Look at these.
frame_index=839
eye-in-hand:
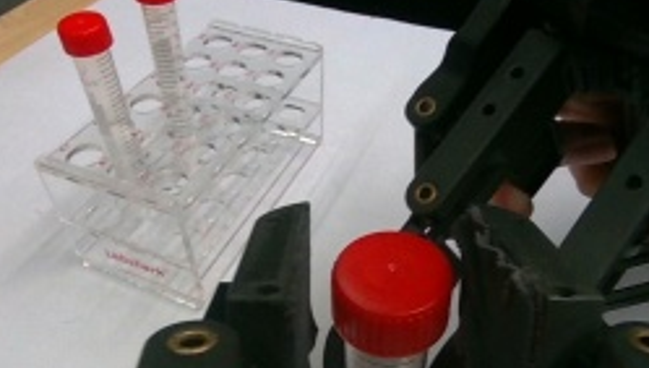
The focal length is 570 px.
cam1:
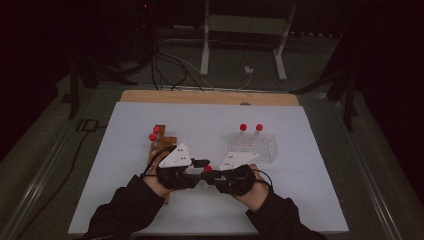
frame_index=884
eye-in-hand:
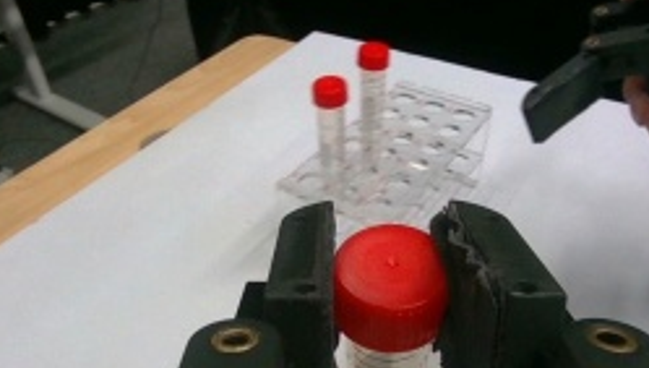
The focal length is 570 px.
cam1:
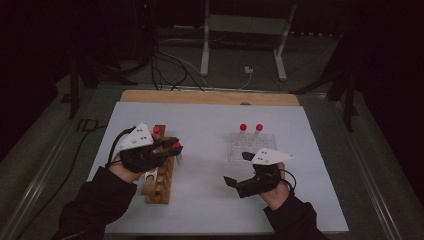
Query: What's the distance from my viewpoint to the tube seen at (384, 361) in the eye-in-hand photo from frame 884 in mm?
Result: It's roughly 95 millimeters from the lens.
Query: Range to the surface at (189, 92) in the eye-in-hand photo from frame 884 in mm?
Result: Depth: 636 millimeters.
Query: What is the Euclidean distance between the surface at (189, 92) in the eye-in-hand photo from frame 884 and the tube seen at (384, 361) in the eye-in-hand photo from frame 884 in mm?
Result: Roughly 579 millimeters.
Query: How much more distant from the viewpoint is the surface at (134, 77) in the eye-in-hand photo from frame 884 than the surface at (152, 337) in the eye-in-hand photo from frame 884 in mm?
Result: Approximately 1617 millimeters.
